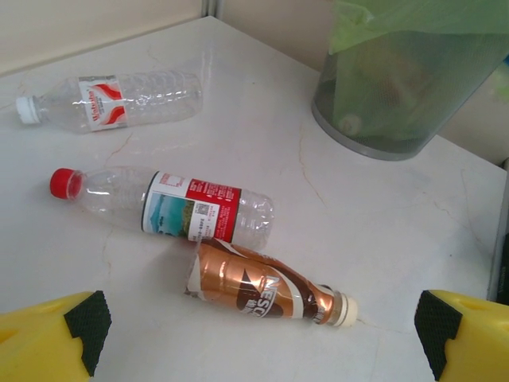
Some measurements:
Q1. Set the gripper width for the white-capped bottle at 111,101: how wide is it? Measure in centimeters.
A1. About 6.7 centimeters, judging by the image.

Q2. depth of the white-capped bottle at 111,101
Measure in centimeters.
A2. It's about 39.0 centimeters away.

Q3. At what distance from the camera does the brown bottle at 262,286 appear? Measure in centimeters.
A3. The camera is 26.5 centimeters from the brown bottle at 262,286.

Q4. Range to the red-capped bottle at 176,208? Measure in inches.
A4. About 11.9 inches.

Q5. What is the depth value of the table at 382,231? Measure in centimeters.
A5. About 40.4 centimeters.

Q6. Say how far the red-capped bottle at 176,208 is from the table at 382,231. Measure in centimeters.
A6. It comes to 26.4 centimeters.

